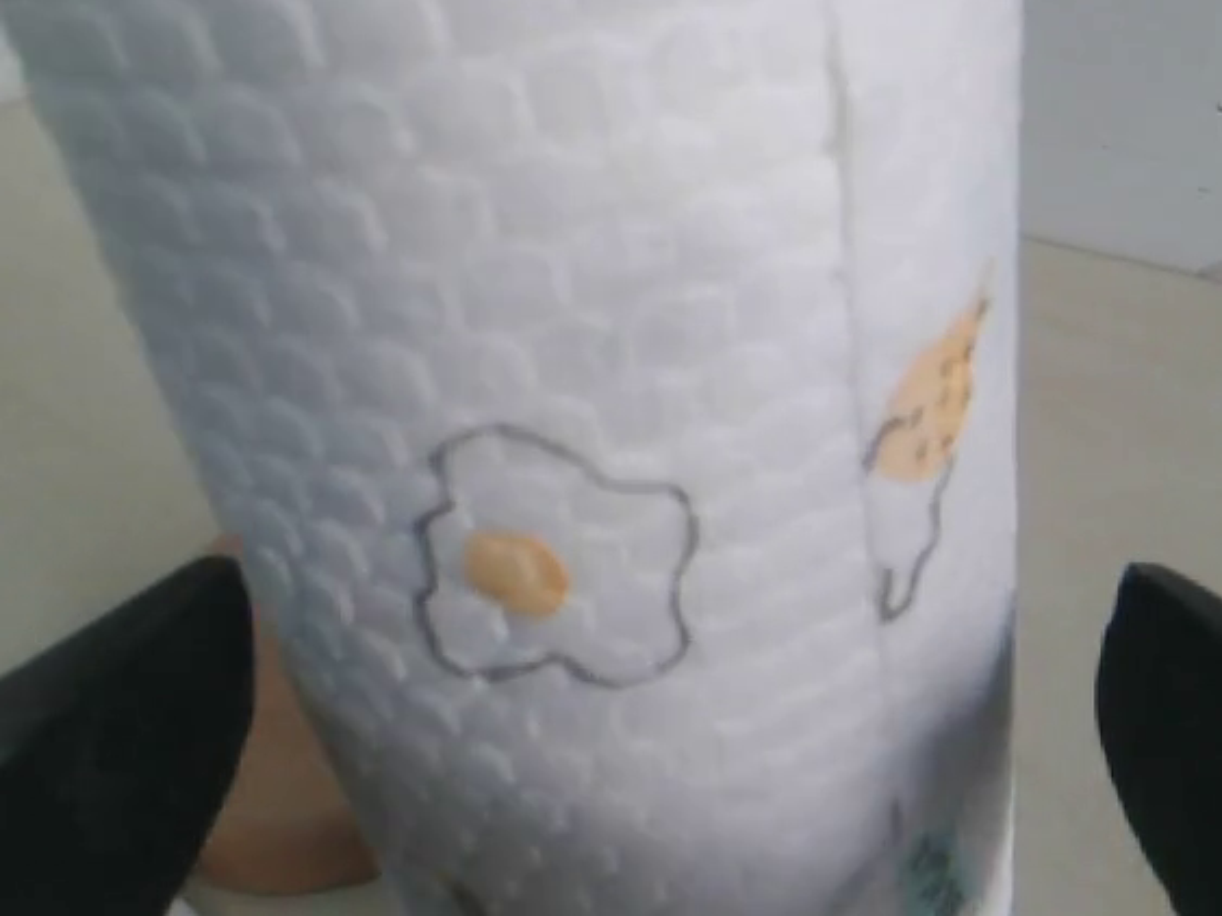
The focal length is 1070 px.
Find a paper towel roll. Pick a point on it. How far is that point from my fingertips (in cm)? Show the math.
Where the fingertips would meet: at (686, 634), depth ≈ 12.0 cm
Paper towel roll: at (552, 220), depth ≈ 6.2 cm
Forward = object depth − fingertip depth = 6.2 − 12.0 = -5.8 cm
Right of the fingertips ≈ -0.8 cm
Down from the fingertips ≈ -3.9 cm
Straight-line distance = √(forward² + right² + down²) = √((-5.8)² + (-0.8)² + (-3.9)²) = 7.0 cm
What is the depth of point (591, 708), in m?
0.082
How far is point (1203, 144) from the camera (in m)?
0.394
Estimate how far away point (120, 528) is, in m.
0.378
